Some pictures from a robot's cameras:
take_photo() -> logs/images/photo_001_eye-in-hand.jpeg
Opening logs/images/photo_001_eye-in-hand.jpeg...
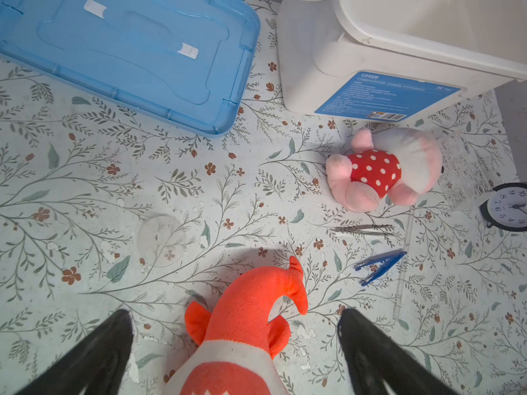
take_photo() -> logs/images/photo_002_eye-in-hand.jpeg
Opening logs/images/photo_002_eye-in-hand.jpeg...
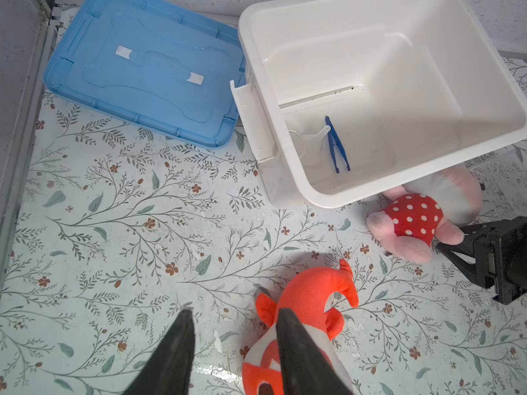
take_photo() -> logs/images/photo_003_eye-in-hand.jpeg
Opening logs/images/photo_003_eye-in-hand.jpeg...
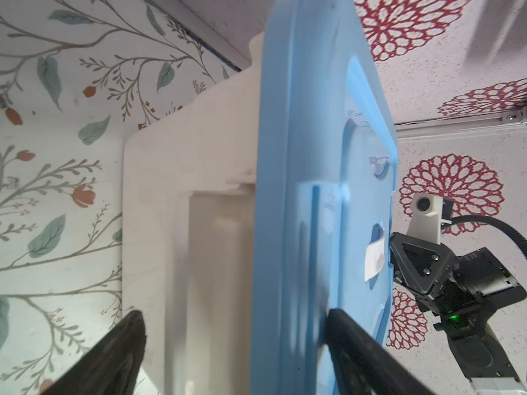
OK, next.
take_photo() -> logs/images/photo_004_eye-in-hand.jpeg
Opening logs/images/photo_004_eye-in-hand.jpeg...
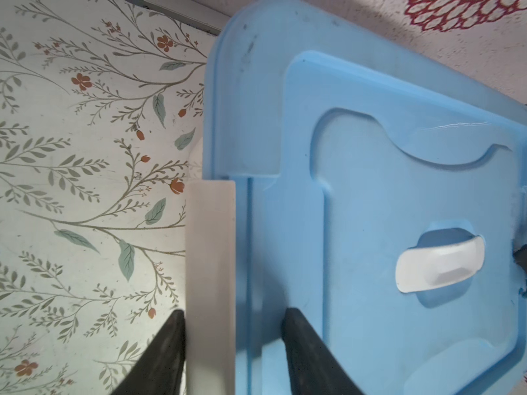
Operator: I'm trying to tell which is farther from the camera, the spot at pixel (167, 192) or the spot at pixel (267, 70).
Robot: the spot at pixel (167, 192)
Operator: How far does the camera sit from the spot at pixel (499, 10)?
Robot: 31.6 centimetres
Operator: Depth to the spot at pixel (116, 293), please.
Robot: 21.2 centimetres
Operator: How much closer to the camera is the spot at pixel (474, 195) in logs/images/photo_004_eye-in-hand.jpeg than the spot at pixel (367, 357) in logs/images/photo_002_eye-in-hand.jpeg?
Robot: 18.9 centimetres
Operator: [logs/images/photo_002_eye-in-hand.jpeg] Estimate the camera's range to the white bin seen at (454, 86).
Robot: 36.4 centimetres
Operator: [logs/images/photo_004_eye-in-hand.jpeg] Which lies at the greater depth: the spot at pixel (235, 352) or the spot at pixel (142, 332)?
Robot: the spot at pixel (142, 332)
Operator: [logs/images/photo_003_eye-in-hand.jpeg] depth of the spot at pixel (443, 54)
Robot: 38.9 centimetres
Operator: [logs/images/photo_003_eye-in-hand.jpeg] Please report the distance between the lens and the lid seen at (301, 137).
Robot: 7.2 centimetres
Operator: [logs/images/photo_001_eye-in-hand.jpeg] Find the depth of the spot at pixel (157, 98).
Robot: 30.4 centimetres
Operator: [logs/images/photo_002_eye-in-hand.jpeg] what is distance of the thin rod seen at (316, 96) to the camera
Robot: 46.1 centimetres
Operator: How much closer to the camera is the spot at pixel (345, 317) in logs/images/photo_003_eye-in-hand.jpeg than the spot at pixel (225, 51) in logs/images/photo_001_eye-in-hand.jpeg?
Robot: 26.9 centimetres
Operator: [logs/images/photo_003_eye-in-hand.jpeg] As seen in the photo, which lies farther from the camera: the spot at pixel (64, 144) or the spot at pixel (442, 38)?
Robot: the spot at pixel (442, 38)
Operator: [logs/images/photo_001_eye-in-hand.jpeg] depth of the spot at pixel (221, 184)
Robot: 31.9 centimetres
